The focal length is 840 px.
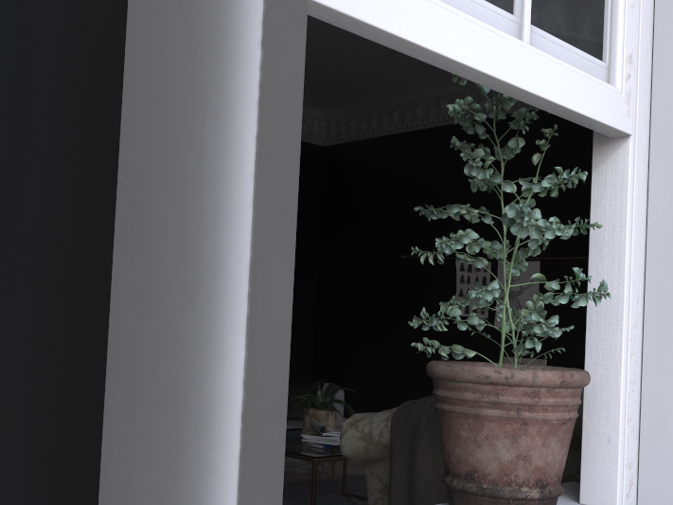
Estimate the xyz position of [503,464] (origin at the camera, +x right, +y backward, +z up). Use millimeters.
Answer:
(366, -1854, -467)

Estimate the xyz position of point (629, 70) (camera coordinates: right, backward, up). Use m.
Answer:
(0.72, -2.14, 0.44)

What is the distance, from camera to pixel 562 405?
1864 mm

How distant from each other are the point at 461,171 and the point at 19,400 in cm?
803

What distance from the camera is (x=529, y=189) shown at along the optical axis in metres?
2.07

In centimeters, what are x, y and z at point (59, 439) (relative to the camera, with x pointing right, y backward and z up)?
(-34, -100, -23)

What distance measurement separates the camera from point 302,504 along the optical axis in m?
6.19

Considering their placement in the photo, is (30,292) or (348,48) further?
(348,48)

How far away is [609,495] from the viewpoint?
2.09 metres

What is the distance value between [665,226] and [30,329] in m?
1.68

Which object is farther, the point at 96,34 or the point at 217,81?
the point at 96,34

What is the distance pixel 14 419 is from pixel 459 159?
8089mm

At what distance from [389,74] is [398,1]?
7.21 meters

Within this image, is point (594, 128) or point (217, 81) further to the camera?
point (594, 128)

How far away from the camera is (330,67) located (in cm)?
842

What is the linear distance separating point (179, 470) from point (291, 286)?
0.27 metres

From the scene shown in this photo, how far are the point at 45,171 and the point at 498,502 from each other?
4.24ft

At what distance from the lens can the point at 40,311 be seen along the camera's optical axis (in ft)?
3.24

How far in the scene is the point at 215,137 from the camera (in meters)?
0.94

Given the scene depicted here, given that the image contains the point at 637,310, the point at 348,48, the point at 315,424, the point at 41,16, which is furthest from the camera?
the point at 348,48

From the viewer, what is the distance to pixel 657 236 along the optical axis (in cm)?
217

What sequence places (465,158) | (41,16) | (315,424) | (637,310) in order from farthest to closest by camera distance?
(315,424) > (637,310) > (465,158) > (41,16)

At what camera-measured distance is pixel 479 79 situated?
5.67 ft
